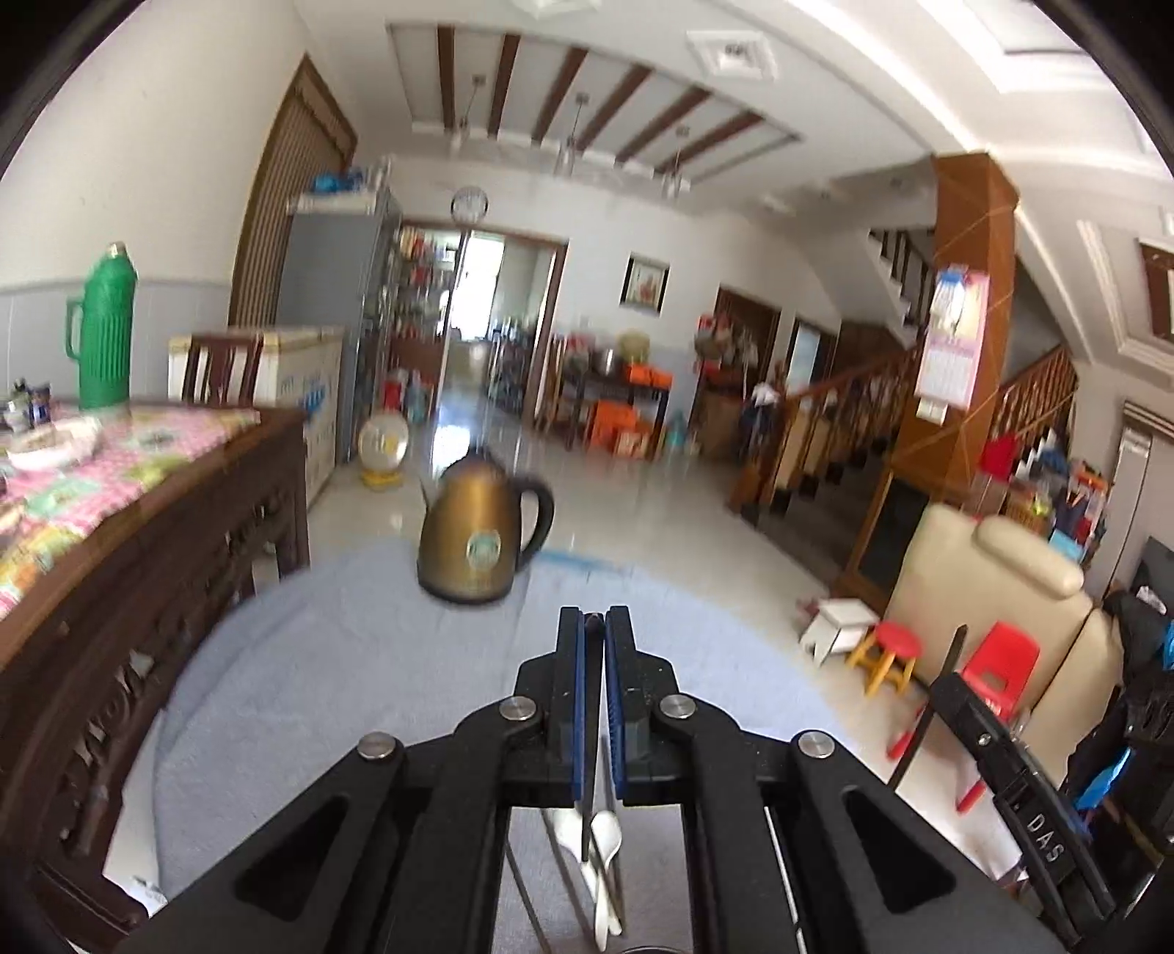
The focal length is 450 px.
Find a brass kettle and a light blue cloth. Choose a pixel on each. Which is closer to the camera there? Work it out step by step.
Brass kettle: pixel (470, 558), depth ≈ 64.9 cm
Light blue cloth: pixel (344, 650), depth ≈ 50.6 cm
Compare the depths: 50.6 < 64.9
Closer to the camera: light blue cloth
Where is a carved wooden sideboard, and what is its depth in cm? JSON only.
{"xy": [242, 505], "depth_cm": 53.4}
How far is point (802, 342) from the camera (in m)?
5.194
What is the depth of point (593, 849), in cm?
33.0
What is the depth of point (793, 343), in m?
5.126
